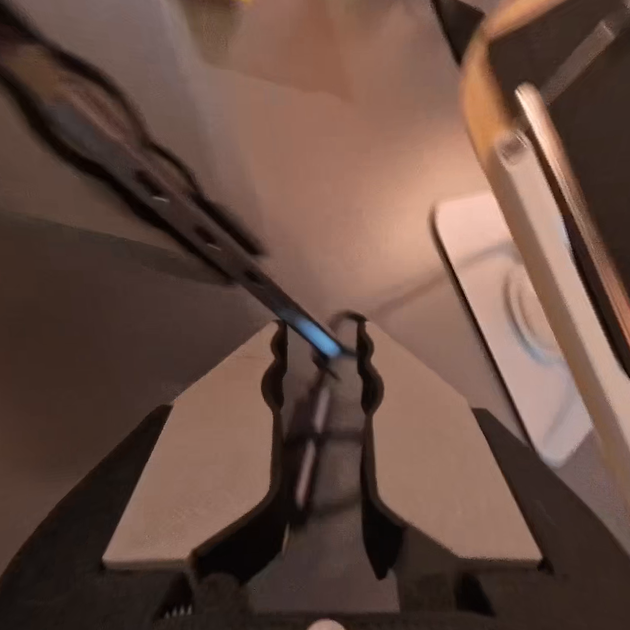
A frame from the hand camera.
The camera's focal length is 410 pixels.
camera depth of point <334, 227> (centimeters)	26.4
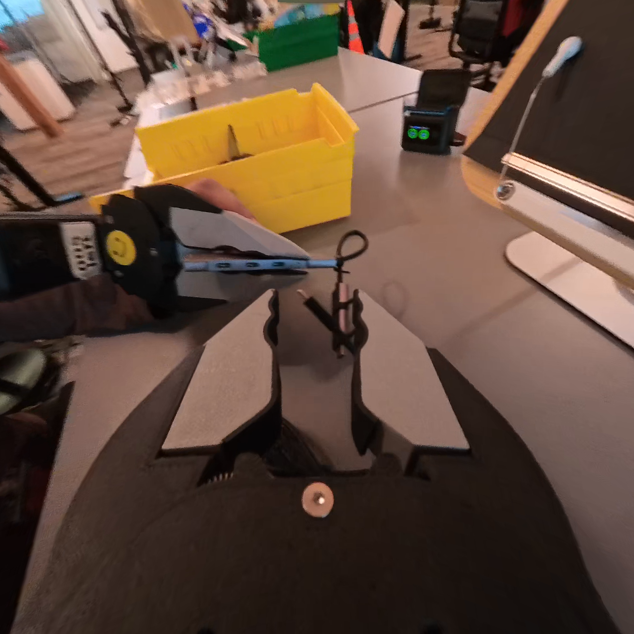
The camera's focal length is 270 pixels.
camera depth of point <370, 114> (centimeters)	56.7
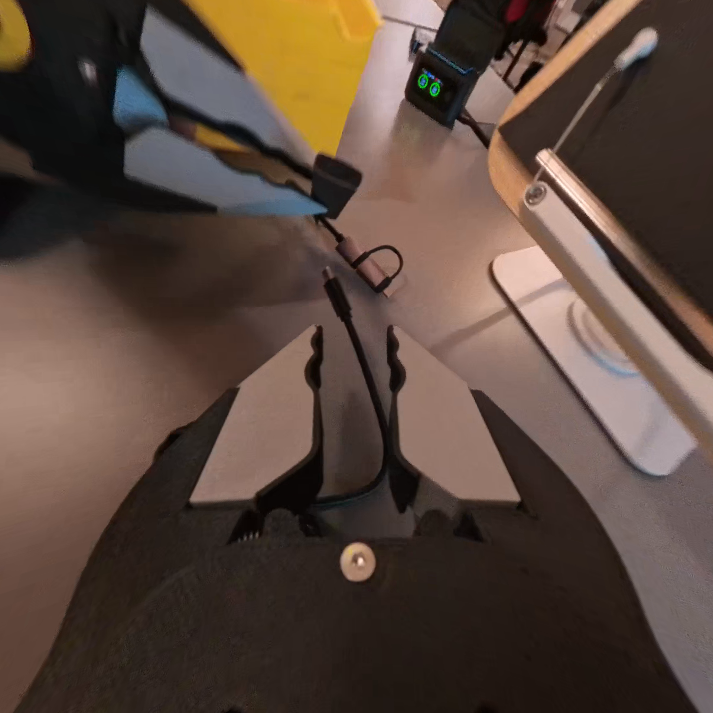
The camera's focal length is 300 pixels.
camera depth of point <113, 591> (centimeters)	4.9
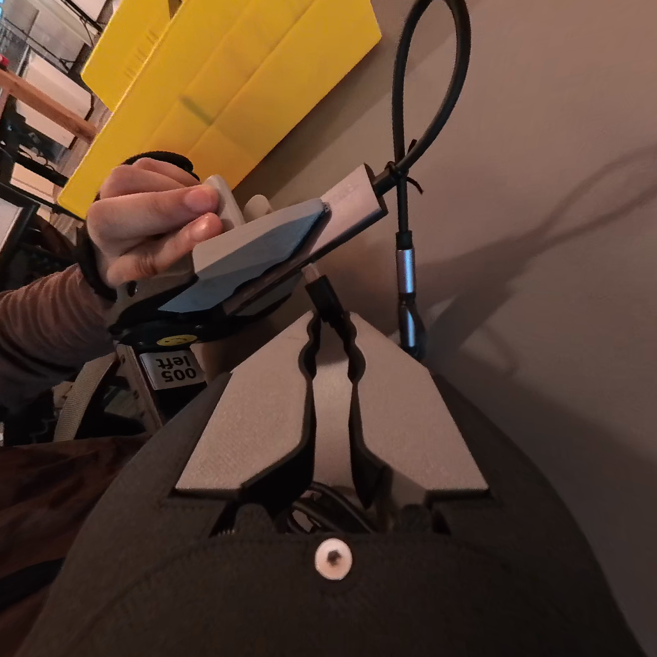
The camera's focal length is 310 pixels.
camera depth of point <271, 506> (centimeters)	6.8
